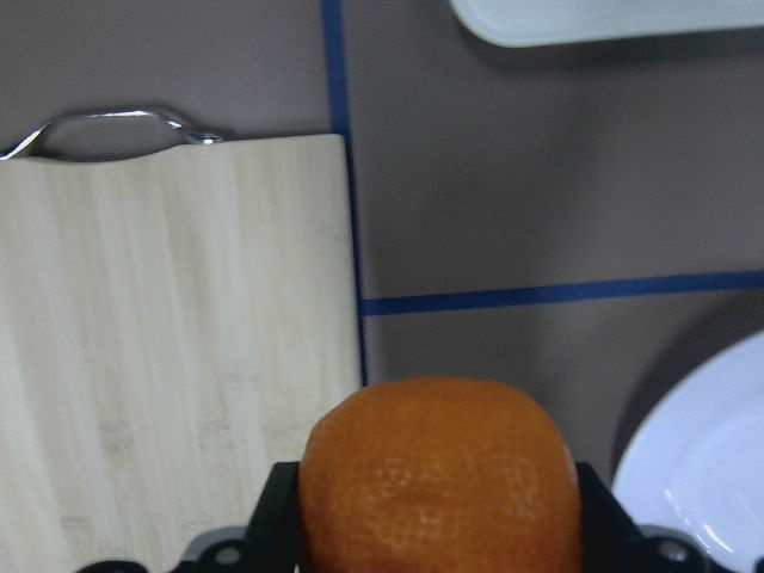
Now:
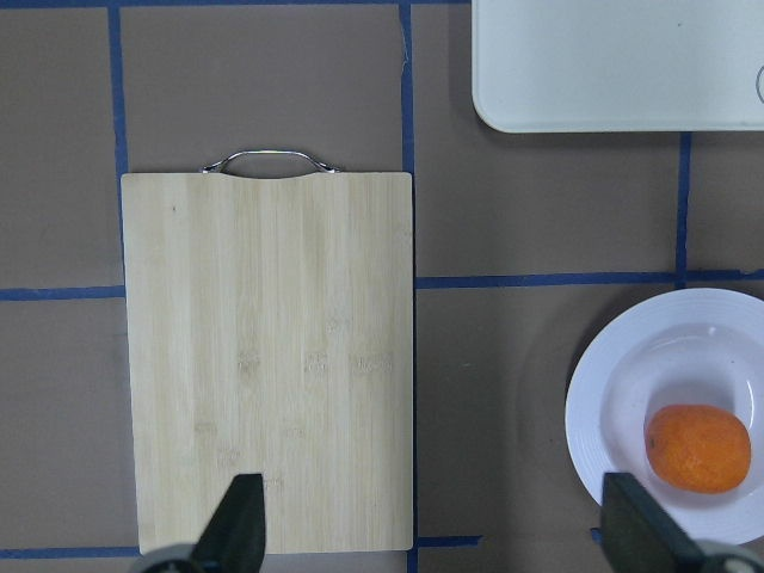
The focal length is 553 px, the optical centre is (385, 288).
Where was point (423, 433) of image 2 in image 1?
hidden
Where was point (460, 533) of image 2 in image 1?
out of view
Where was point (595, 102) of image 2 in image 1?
out of view
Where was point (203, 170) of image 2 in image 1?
out of view
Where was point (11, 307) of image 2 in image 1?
out of view
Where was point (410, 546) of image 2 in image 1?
out of view
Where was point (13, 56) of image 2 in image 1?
out of view
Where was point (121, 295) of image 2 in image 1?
out of view
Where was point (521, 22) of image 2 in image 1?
out of view
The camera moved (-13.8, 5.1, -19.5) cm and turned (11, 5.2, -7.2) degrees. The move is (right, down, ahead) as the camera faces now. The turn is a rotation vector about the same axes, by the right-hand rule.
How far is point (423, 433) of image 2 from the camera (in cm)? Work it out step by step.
Match in image 1: hidden, so can't triangulate
Estimated depth ≈ 49.9 cm
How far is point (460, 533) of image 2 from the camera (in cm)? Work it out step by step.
Match in image 1: out of view, so can't triangulate
Estimated depth ≈ 50.9 cm
